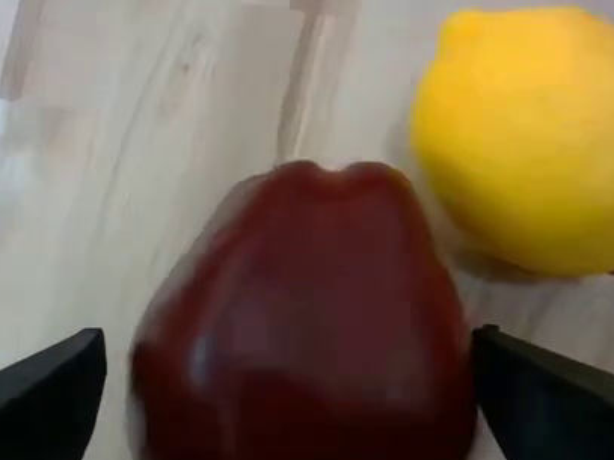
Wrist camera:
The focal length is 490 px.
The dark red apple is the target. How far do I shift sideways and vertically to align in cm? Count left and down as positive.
[-0.1, -1.0]
